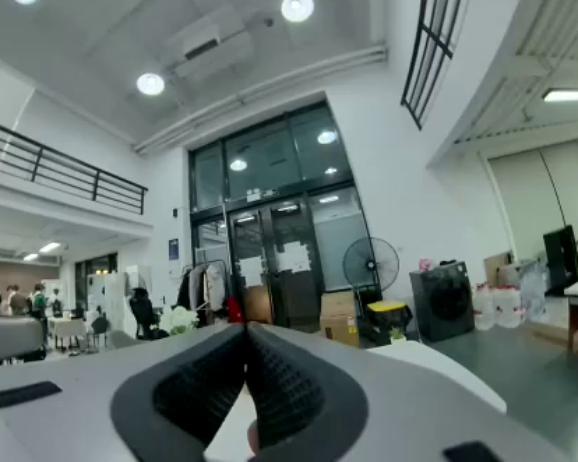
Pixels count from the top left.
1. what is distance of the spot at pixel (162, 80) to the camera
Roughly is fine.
About 3.5 meters.
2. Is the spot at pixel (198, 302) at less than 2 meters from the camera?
no
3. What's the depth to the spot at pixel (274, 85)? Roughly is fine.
That's 4.3 meters.
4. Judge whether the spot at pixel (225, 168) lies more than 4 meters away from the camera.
yes
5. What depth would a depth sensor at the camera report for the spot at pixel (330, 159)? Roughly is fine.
Roughly 4.5 meters from the viewpoint.
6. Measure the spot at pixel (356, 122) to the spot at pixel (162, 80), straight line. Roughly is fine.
Close to 4.3 meters.
